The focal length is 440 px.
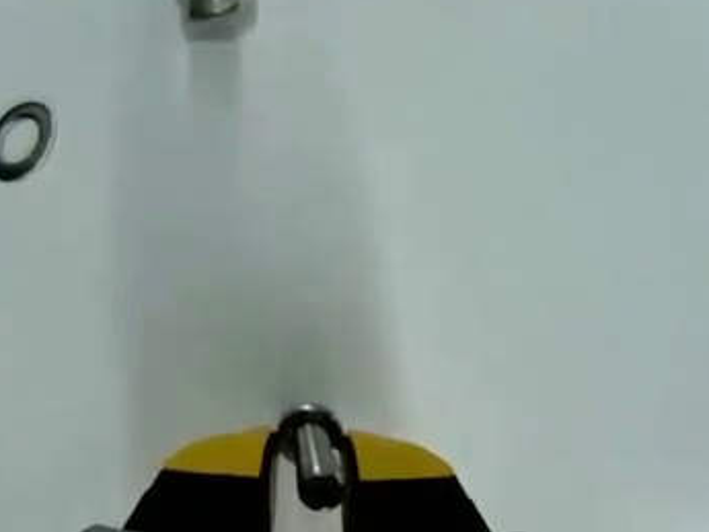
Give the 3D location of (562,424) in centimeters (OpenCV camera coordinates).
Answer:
(8.1, 6.1, 14.7)

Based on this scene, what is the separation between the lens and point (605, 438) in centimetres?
15.0

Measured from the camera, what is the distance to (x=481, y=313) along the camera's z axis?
149 mm

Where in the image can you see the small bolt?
[315, 452]

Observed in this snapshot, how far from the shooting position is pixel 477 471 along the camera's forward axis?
0.139 meters

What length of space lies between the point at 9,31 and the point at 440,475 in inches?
9.76

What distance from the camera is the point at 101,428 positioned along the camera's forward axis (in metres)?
0.122

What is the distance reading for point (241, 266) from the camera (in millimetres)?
139

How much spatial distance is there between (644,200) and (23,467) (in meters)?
0.282

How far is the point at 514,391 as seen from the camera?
0.146 m

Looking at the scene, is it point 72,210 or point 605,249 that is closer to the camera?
point 72,210

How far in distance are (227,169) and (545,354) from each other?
13.4 cm

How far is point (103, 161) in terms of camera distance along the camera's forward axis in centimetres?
13.7

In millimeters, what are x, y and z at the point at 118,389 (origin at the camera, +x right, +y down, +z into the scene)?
(-77, 42, 125)

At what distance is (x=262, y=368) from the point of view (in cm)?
13.4

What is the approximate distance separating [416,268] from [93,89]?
0.142m

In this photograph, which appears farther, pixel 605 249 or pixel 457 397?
pixel 605 249
